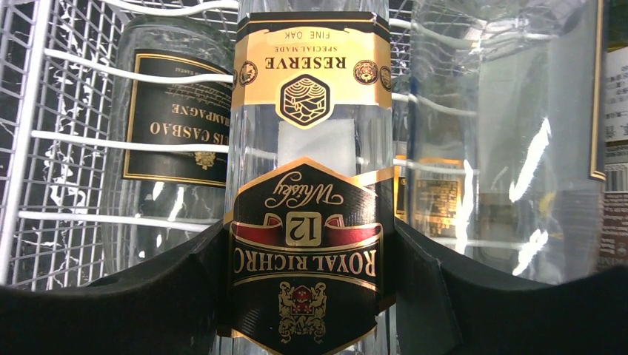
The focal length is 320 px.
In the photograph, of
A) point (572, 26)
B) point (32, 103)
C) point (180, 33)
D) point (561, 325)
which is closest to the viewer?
point (561, 325)

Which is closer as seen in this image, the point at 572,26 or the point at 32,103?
the point at 572,26

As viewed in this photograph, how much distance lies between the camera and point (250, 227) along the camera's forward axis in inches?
4.23

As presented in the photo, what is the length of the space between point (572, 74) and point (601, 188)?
0.152 ft

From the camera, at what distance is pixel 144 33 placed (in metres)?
0.201

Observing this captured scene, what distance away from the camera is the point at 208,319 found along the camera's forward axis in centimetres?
9.8

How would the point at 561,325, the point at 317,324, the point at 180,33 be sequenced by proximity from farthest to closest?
the point at 180,33 → the point at 317,324 → the point at 561,325

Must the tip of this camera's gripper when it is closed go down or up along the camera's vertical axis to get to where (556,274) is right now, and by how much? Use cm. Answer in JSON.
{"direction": "down", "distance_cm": 2.0}

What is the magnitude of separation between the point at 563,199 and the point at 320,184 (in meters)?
0.099

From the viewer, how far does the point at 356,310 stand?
0.103 meters

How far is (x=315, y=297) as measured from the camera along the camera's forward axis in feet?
0.338

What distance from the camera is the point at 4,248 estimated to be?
141mm

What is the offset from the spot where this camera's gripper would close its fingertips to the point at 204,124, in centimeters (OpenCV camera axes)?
(-6.8, -5.5, 5.3)

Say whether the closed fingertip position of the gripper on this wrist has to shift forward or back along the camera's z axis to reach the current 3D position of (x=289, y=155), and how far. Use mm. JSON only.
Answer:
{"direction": "back", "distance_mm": 40}

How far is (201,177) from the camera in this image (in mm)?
199

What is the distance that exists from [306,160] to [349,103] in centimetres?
2.6

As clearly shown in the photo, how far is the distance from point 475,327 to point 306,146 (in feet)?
0.236

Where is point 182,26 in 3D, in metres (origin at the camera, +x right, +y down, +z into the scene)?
(-0.086, -0.100, 0.208)

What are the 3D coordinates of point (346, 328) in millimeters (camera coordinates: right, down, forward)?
(10, 47, 102)

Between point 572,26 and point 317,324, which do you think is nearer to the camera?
point 317,324

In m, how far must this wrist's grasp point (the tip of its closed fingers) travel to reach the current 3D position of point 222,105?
0.111

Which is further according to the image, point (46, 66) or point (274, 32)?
point (46, 66)

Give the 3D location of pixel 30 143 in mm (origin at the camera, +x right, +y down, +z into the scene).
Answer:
(-141, -18, 158)

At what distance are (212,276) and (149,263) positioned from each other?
2.1cm

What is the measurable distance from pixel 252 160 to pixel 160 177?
0.344ft

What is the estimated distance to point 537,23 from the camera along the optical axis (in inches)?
5.00

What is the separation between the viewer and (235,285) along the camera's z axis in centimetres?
10.8
